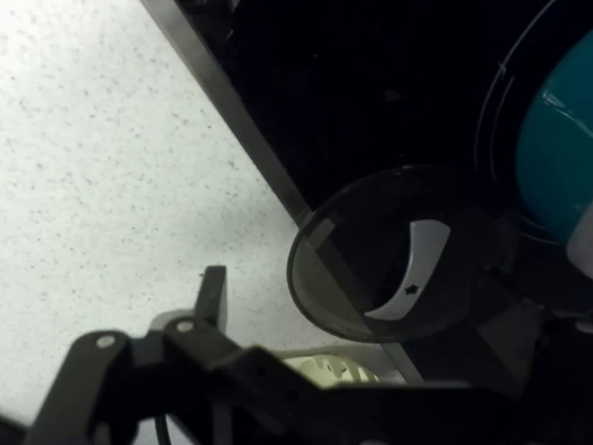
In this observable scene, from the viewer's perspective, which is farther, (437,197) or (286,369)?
(437,197)

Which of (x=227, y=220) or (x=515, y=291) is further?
(x=227, y=220)

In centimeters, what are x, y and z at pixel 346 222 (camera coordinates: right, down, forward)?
(2.2, 0.0, 20.7)

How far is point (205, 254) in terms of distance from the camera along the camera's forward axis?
0.728ft

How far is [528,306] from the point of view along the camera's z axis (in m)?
0.13

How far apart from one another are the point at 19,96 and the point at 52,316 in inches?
4.99

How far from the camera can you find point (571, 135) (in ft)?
0.54

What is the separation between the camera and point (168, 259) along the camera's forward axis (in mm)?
221

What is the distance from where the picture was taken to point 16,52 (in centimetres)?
15.3

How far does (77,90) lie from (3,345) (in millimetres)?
169

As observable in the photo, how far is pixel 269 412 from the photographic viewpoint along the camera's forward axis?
0.264 feet

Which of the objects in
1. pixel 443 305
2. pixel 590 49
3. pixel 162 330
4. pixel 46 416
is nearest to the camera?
pixel 46 416

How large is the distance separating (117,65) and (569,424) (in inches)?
6.51

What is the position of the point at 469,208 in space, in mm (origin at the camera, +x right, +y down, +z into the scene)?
(76, -6, 208)

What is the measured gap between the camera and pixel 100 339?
4.07 inches

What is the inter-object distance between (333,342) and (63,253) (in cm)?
15.9

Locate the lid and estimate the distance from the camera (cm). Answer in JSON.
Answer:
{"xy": [406, 265], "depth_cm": 22.4}

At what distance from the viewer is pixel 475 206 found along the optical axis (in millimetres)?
208
